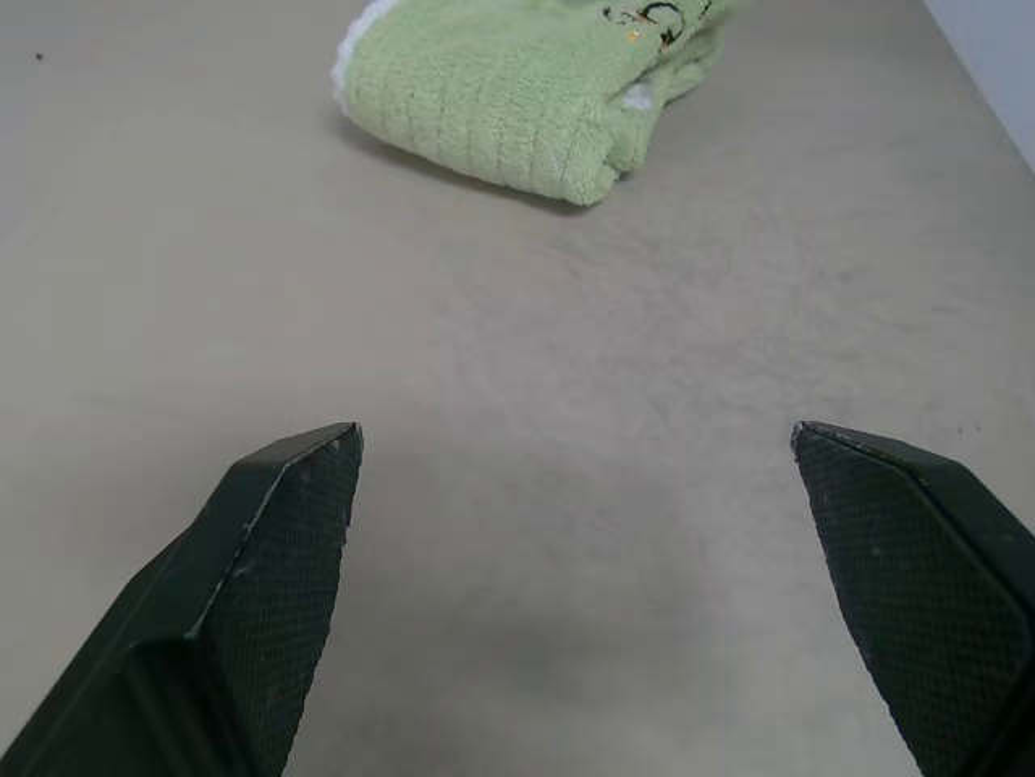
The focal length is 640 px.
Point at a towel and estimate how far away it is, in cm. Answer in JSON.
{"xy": [529, 96], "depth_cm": 21.0}
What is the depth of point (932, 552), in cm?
6.8
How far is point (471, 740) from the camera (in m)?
0.120
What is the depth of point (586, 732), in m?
0.123
